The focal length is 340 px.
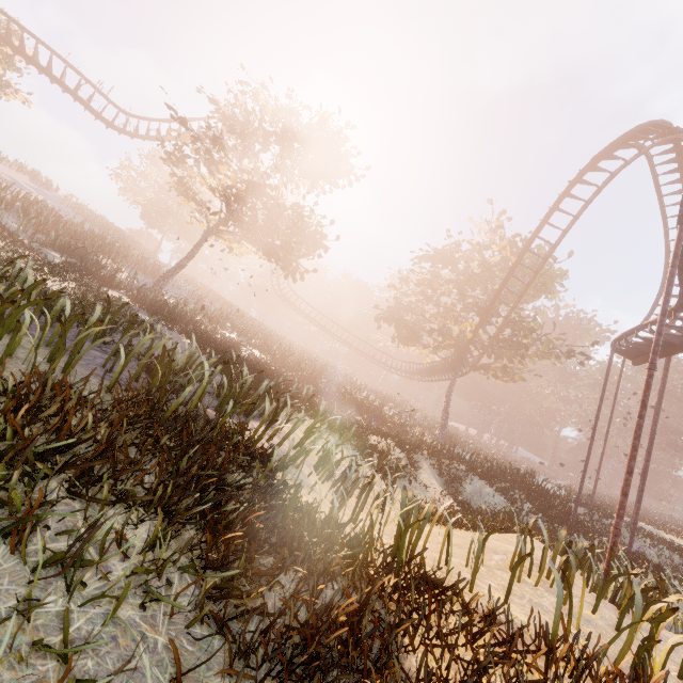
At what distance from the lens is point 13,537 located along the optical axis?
78.6 inches

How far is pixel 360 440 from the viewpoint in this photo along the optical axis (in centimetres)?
1316

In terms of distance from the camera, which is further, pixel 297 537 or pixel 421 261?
pixel 421 261

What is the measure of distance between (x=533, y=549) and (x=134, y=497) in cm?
652

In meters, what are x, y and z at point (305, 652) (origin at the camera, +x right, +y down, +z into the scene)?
(-0.28, 2.44, 2.68)

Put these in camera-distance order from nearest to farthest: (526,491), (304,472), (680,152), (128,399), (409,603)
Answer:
(409,603) < (128,399) < (304,472) < (526,491) < (680,152)

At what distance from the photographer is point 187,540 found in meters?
2.69

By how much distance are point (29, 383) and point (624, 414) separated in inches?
3814

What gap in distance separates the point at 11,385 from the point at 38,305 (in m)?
3.10

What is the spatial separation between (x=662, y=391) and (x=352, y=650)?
770 inches

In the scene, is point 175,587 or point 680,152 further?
point 680,152

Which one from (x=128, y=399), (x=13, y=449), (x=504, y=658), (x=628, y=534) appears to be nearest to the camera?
(x=13, y=449)

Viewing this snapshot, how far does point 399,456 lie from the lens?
13.6 metres

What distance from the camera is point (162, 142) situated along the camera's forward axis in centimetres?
2009

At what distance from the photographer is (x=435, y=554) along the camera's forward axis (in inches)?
233

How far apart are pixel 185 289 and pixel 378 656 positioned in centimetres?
3361

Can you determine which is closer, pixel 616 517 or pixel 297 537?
pixel 297 537

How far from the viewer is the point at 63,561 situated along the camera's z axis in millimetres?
2166

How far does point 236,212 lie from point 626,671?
22.5 metres

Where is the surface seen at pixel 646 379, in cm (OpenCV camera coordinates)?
(745, 93, 835)

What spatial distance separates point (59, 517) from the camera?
2387mm

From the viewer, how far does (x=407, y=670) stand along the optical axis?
114 inches

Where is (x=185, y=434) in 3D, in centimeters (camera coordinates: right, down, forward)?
(-180, 108, 393)
